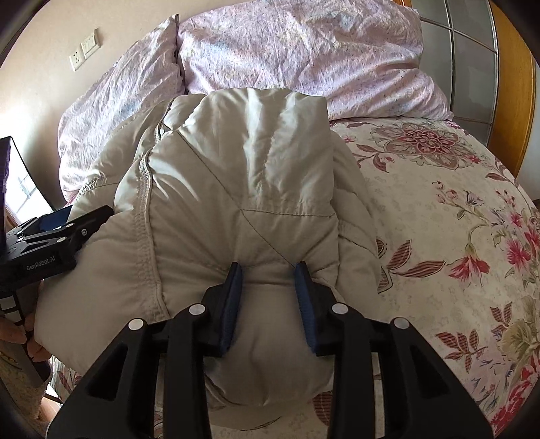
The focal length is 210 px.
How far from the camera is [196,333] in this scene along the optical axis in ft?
0.219

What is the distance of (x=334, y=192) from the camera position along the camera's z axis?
5.23 inches

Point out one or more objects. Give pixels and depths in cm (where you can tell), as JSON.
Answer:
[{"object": "bed", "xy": [439, 220], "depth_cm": 15.1}, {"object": "jacket", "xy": [236, 169], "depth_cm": 12.3}, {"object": "wooden headboard", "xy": [513, 84]}]

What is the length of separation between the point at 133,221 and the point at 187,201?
41mm

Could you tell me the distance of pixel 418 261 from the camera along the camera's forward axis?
13.3 cm

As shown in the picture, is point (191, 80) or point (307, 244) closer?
point (307, 244)

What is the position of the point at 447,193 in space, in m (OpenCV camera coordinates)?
(0.200, -0.030, 0.168)

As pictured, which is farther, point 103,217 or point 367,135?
point 367,135

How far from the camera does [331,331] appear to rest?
6.9 cm

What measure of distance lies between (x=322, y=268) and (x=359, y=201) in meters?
0.056

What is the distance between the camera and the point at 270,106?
133 millimetres

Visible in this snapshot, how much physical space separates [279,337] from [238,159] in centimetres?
10.4

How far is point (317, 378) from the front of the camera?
78mm

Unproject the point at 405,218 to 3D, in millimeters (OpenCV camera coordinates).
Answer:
(125, -1, 163)

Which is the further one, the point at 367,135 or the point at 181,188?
the point at 367,135

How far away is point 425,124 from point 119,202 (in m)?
0.472

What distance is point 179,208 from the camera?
117 millimetres

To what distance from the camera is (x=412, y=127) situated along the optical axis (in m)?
0.280
